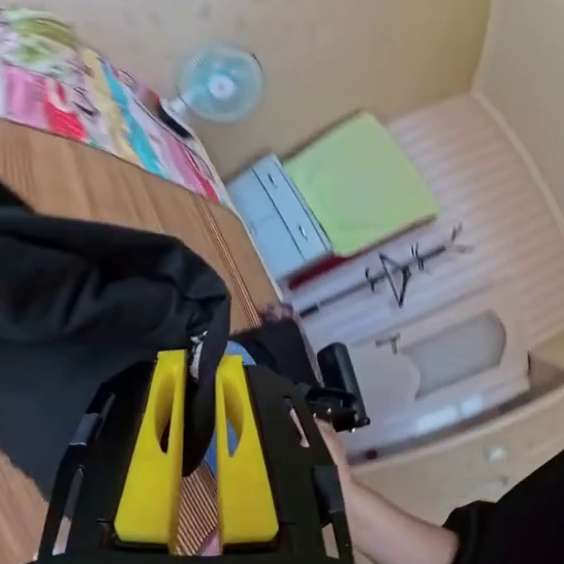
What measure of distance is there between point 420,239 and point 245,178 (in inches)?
60.09

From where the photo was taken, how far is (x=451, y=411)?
225.4cm

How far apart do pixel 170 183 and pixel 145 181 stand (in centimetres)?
15.0

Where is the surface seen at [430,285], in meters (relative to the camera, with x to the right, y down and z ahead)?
(1.247, -0.026, 2.365)

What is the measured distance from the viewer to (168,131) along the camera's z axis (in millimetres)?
1163

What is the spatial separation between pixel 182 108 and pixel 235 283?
103.3 cm

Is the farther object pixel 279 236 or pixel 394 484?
pixel 279 236

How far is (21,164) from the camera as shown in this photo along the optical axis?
35.0cm

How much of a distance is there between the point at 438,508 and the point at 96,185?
6.094 ft

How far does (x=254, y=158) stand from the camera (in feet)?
7.789

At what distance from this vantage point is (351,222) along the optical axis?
2336 mm

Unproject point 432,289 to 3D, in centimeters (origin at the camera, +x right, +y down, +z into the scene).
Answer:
(126.6, 0.6, 236.0)

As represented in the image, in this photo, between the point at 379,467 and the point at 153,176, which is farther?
the point at 379,467

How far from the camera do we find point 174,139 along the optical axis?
1.156m

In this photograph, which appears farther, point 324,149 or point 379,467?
point 324,149

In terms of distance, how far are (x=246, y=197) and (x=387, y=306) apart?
144.0 cm

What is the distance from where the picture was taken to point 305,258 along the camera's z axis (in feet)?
7.266

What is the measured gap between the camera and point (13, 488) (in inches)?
5.43

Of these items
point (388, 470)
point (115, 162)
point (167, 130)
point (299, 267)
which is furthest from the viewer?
point (299, 267)

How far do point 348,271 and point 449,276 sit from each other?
875mm

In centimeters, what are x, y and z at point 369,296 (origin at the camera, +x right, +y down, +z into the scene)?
(73.5, 10.2, 245.6)

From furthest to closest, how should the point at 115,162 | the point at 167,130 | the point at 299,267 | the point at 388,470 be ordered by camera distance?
the point at 299,267 → the point at 388,470 → the point at 167,130 → the point at 115,162

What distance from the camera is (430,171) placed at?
2.534 m
